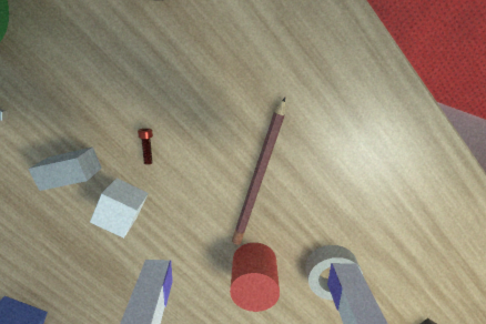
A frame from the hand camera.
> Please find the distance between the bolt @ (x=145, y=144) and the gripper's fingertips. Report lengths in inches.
6.0 in.
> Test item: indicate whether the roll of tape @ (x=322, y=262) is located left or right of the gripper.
Right.
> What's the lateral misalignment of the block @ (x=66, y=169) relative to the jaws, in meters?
Left 0.150 m.
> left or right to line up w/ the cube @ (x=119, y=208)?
Left.
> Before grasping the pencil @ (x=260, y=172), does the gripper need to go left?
No.
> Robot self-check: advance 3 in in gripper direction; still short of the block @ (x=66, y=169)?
Yes.
